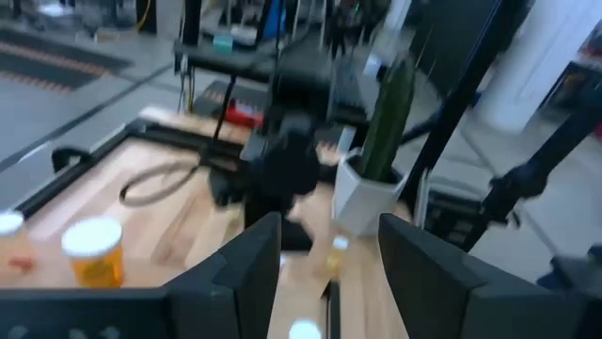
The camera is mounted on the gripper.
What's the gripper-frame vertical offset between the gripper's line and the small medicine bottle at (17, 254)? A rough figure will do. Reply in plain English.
Roughly 13 centimeters down.

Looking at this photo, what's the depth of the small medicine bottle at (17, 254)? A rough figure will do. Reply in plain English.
It's about 30 centimeters away.

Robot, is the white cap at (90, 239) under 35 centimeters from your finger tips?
yes

